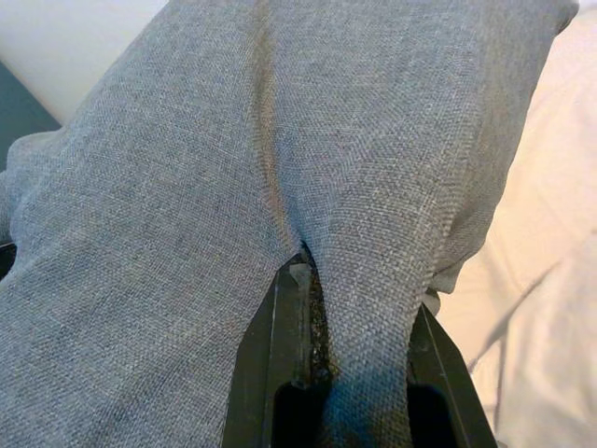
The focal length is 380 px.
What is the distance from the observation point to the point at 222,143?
12.0cm

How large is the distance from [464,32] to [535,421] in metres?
0.293

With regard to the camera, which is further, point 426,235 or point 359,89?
point 359,89

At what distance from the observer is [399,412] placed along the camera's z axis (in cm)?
6.3

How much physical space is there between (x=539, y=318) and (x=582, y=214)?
20.1 cm

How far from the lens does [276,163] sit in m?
0.113

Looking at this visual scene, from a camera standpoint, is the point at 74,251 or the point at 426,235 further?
the point at 74,251

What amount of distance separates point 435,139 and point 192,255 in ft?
0.235

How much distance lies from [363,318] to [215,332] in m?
0.047

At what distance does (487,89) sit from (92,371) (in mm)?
124

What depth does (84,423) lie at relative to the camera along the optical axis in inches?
3.39

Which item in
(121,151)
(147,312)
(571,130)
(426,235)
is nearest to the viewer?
(426,235)

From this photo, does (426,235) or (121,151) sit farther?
(121,151)

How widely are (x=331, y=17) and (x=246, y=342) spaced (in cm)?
10.9

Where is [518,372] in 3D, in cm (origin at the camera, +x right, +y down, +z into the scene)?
(17.1, 12.0, 29.4)

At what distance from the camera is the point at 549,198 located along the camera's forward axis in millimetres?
488

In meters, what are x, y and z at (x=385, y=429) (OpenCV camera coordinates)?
(0.015, 0.035, 0.063)

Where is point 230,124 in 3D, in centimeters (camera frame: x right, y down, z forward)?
(-2.1, -3.0, 12.1)

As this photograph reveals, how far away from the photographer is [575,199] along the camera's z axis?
0.473m

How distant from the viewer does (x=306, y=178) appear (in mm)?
101

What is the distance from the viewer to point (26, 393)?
91mm

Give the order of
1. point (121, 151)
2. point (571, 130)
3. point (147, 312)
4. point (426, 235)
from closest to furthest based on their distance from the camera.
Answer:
1. point (426, 235)
2. point (147, 312)
3. point (121, 151)
4. point (571, 130)

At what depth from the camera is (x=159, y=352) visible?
95mm
